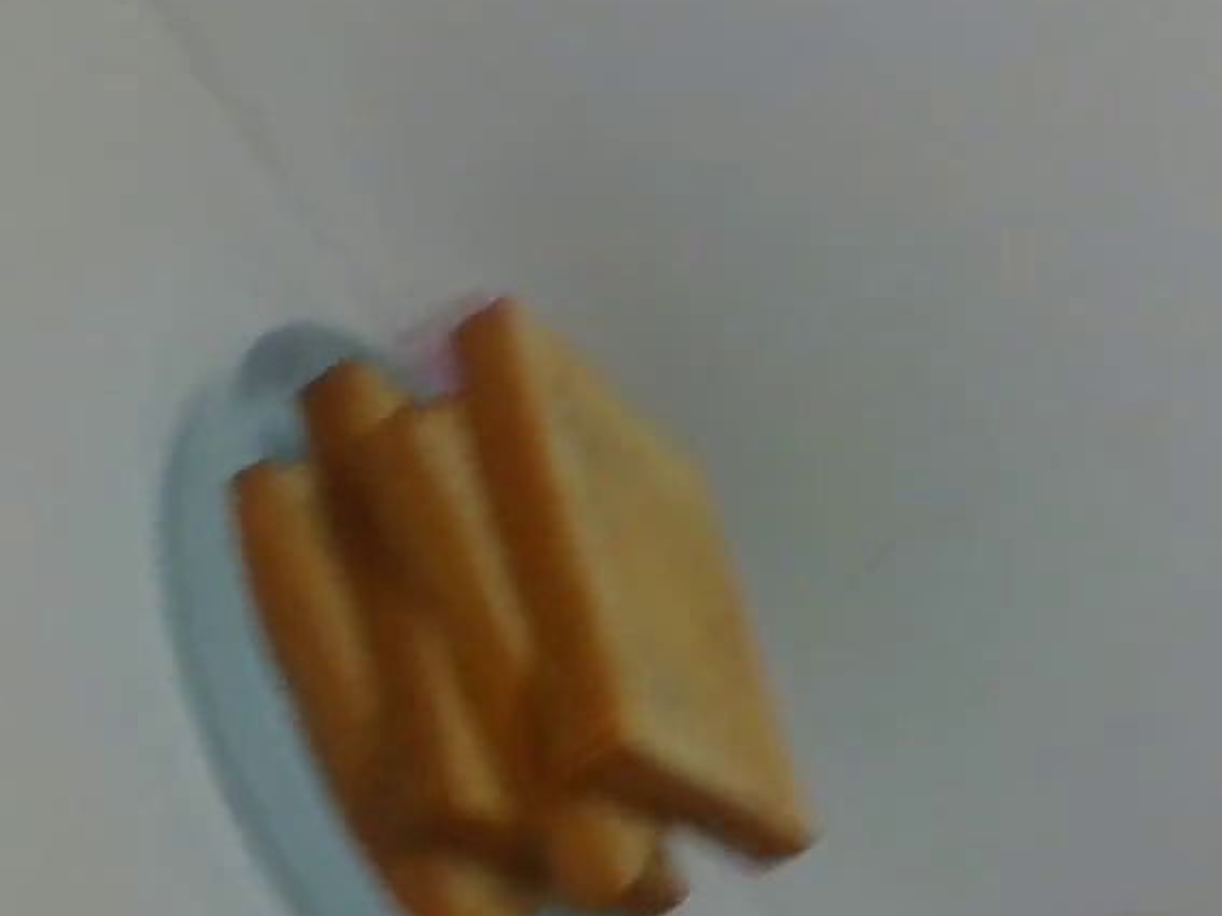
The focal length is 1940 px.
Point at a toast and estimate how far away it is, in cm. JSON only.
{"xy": [654, 703], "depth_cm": 42.8}
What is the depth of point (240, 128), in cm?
57.5
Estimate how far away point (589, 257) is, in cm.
58.1
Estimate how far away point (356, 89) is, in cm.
56.4
